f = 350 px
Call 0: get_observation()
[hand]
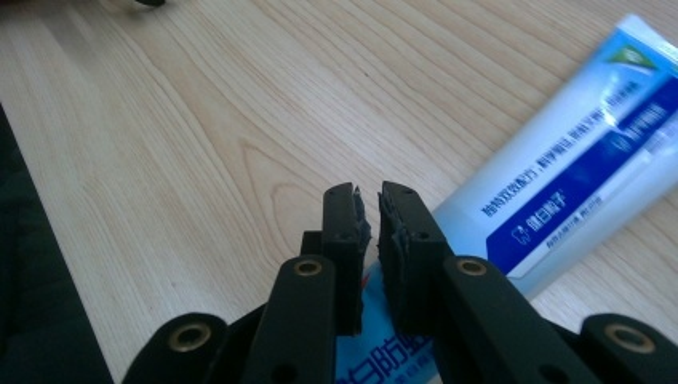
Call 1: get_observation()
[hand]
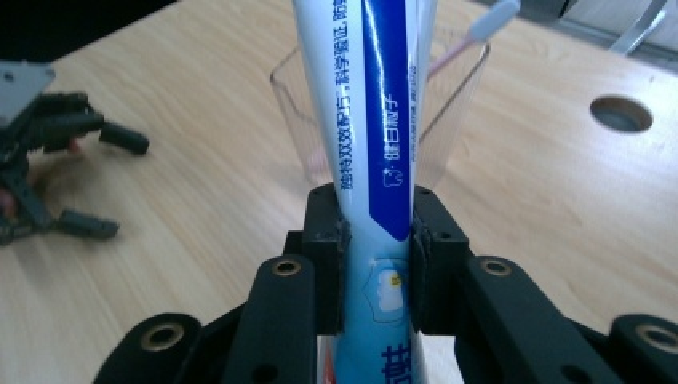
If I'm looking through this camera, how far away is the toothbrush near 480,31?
7.8 inches

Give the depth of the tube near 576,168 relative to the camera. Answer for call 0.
4.2 inches

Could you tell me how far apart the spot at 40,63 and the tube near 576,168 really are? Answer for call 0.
11.9 inches

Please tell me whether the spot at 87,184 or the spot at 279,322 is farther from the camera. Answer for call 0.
The spot at 87,184

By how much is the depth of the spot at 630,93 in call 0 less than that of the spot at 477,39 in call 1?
3.3 inches

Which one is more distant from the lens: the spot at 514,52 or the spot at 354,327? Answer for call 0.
The spot at 514,52

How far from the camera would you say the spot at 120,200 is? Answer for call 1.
12.4 inches

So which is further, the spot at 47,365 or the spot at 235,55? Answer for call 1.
The spot at 235,55

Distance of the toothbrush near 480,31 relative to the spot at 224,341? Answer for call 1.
8.2 inches

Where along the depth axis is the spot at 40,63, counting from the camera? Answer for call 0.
8.8 inches

